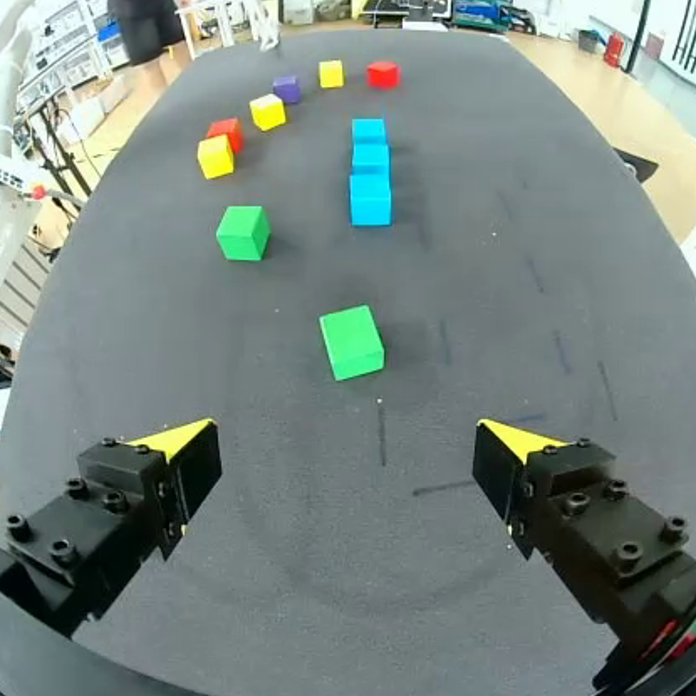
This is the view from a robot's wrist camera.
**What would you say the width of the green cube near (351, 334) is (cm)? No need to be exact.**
3 centimetres

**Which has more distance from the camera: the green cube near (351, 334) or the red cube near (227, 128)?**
the red cube

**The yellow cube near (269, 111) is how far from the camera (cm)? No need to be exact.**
35 centimetres

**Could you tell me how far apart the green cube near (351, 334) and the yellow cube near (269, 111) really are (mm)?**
298 millimetres

